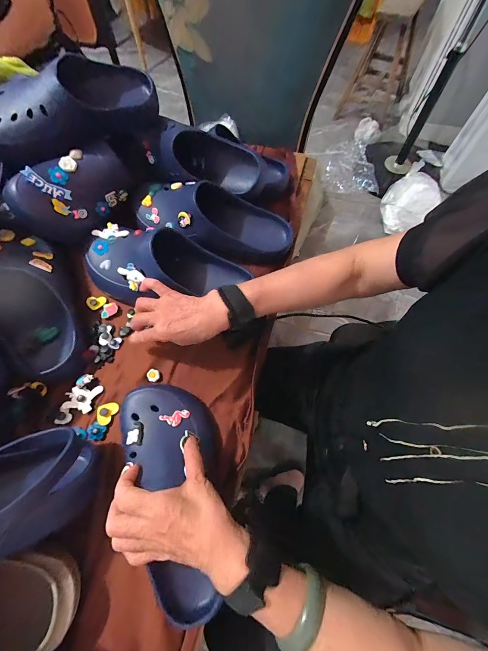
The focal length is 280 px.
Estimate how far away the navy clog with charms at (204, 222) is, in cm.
48.2
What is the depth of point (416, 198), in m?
1.175
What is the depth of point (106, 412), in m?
0.406
